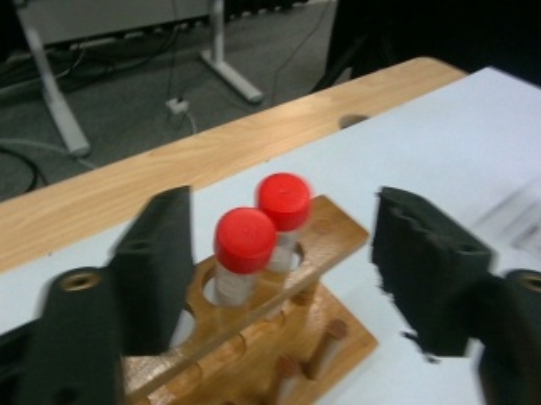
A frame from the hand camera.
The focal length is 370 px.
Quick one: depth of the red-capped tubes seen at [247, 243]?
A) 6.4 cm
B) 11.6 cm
B)
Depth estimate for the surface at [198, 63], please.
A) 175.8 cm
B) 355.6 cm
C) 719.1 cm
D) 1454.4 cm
A)
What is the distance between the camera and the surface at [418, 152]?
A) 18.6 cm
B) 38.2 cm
B)
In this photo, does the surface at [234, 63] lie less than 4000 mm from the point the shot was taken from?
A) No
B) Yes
B)
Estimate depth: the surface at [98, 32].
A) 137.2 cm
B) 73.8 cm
A)
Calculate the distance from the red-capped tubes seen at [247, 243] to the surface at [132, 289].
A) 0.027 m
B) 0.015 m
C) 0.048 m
C)
